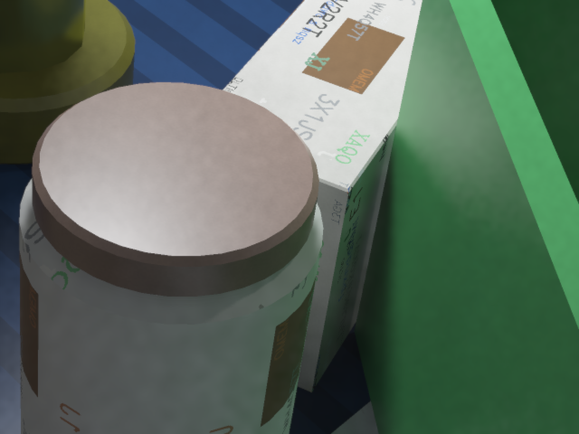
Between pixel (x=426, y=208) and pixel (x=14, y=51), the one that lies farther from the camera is pixel (x=14, y=51).
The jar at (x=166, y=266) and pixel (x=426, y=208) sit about 0.116 m from each other.
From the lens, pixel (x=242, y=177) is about 0.414 m away.
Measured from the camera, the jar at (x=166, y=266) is 0.386 m away.
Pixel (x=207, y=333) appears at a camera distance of 0.400 m.
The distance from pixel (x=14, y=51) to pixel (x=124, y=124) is 0.203 m.
